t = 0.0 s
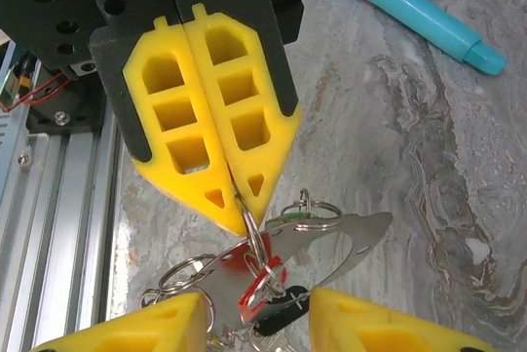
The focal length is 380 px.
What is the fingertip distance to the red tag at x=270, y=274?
1.0 inches.

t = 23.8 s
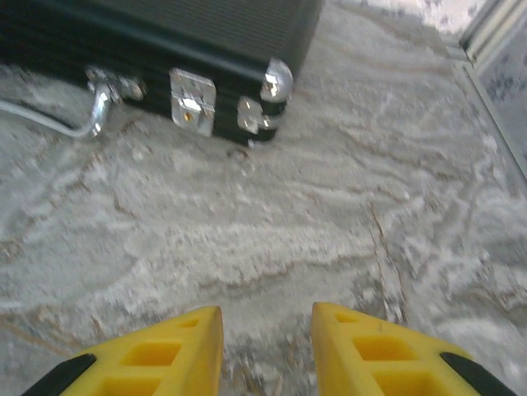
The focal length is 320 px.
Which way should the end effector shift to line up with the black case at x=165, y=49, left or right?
Left.

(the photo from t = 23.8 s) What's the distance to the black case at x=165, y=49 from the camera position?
6.7 inches.

